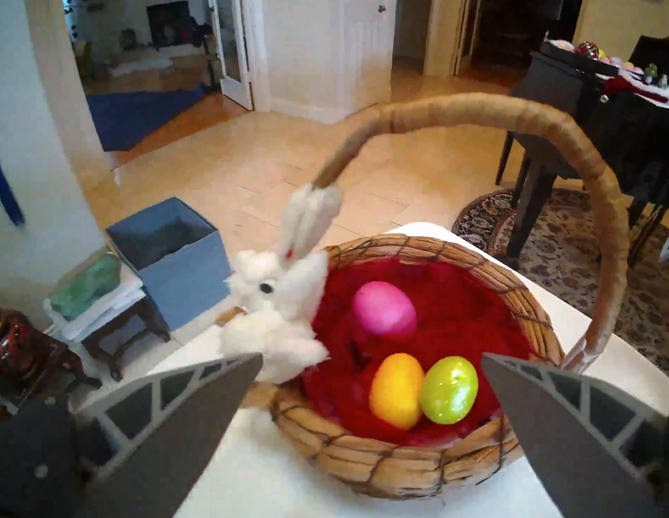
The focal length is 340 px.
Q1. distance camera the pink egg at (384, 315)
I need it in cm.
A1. 25.3

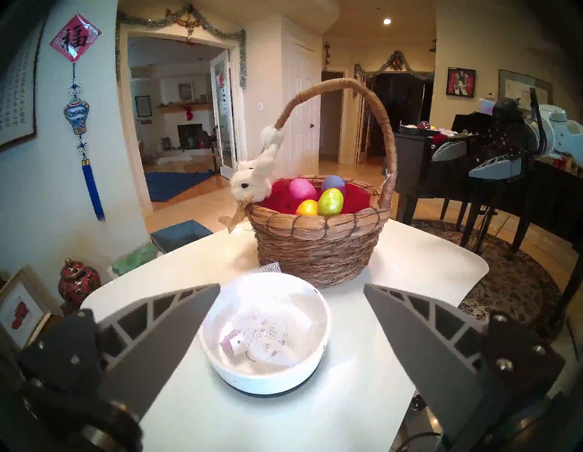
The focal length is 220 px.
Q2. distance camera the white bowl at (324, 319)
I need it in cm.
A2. 23.3

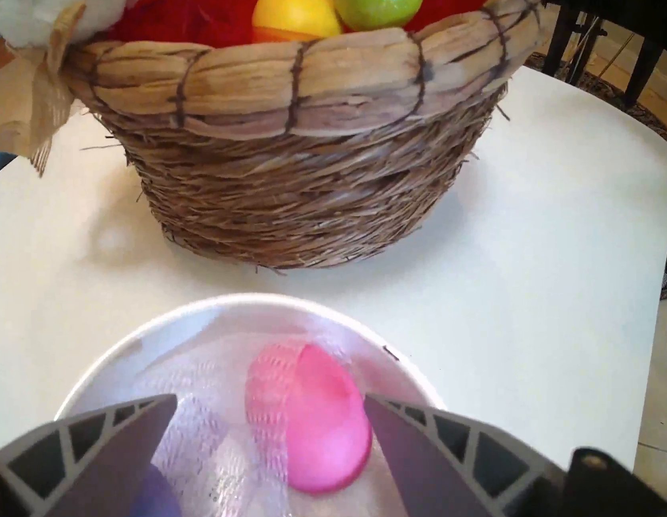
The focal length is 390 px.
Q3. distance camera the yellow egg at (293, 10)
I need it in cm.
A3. 14.5

